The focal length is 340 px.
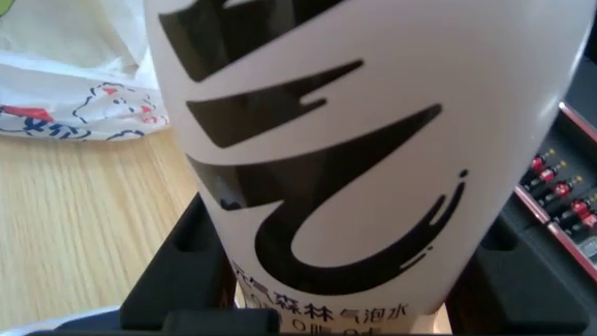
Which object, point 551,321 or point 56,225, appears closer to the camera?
point 551,321

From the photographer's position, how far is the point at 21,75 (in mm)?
237

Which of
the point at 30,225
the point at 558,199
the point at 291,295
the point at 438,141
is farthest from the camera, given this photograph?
the point at 558,199

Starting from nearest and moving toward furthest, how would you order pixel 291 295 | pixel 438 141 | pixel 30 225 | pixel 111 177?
pixel 438 141, pixel 291 295, pixel 30 225, pixel 111 177

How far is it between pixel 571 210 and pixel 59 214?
214.4 cm

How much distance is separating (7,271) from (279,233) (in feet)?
0.739

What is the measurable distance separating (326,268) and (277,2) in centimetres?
4.7

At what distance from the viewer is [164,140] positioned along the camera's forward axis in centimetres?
41.8

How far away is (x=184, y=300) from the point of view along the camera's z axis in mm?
70

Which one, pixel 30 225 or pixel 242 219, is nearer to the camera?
pixel 242 219

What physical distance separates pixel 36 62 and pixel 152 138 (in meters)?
0.159

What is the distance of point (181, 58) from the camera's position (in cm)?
5.1

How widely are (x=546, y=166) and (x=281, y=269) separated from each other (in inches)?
88.23

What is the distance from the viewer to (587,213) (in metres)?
1.640

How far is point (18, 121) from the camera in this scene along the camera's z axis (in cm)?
24.0

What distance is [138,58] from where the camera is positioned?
352mm

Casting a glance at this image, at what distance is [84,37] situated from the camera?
1.122 ft

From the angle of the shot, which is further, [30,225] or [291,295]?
[30,225]

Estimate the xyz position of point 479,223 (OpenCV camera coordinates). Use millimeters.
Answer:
(35, 11, 64)

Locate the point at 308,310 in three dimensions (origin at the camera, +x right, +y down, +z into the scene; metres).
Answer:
(0.002, 0.031, 0.073)

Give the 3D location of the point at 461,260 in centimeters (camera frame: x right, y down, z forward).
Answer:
(3.5, 2.0, 7.1)

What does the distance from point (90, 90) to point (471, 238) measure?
12.14 inches

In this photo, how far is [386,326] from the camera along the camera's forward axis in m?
0.077
